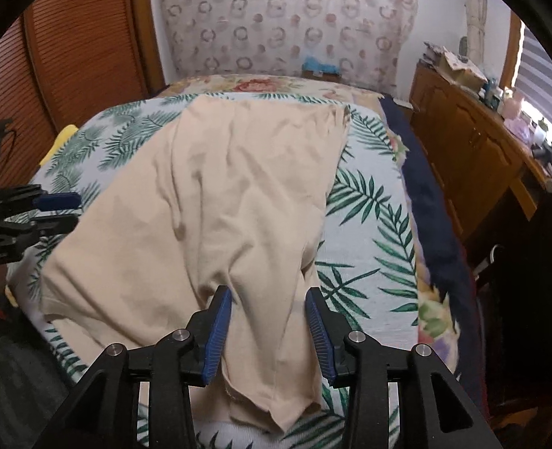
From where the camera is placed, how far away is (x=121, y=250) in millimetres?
142

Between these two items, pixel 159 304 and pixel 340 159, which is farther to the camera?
pixel 340 159

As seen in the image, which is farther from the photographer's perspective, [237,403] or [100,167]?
[100,167]

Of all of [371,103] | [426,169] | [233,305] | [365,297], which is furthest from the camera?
[371,103]

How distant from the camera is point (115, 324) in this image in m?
0.114

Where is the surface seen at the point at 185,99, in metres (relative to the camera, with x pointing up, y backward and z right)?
(0.250, -0.380, -0.177)

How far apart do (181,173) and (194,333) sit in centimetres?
14.3

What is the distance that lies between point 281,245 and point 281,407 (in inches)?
3.69

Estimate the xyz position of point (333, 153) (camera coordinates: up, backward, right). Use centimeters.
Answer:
(7.6, -23.2, 6.1)

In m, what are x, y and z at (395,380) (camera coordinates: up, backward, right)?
(-0.058, -0.062, 0.046)

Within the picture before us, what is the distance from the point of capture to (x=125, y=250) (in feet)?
0.469

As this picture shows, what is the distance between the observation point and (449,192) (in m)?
1.134

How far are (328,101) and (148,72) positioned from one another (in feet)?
4.580

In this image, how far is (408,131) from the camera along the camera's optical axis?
34.17 inches

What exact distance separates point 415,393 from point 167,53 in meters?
2.620

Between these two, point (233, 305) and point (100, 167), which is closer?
point (233, 305)

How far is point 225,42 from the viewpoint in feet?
5.103

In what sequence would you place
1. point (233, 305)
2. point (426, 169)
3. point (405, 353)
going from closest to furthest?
1. point (405, 353)
2. point (233, 305)
3. point (426, 169)

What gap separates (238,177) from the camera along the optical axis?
6.96 inches

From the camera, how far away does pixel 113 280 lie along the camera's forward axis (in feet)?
0.421

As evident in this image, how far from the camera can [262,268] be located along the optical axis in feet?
0.416

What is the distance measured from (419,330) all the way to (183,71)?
2.570 metres
